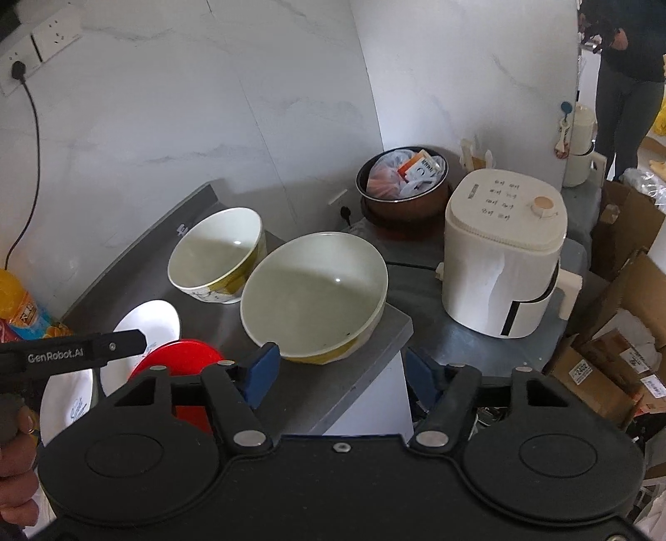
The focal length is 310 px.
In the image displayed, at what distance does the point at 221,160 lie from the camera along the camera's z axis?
0.594m

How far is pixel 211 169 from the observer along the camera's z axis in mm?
589

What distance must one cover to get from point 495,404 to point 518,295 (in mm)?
407

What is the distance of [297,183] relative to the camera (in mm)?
770

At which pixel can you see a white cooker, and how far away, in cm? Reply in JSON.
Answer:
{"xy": [504, 253], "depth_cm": 38.1}

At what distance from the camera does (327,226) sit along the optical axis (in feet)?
3.015

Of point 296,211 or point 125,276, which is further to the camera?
point 296,211

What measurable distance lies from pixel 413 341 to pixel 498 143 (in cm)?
51.4

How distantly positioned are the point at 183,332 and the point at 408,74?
0.777m

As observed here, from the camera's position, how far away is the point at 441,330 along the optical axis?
588mm

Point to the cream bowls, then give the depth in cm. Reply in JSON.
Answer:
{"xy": [316, 291], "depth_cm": 36.0}

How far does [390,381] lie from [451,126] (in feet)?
2.140

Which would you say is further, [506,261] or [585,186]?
[585,186]

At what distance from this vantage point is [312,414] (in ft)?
0.950

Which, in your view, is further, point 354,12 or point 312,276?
point 354,12

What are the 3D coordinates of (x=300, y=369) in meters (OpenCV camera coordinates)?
(-0.046, 0.101, 0.326)

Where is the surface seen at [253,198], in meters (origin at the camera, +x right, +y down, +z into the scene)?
(-0.211, -0.185, 0.698)

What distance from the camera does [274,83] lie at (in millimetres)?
591

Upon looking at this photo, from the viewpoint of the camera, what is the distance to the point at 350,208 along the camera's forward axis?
3.099 feet
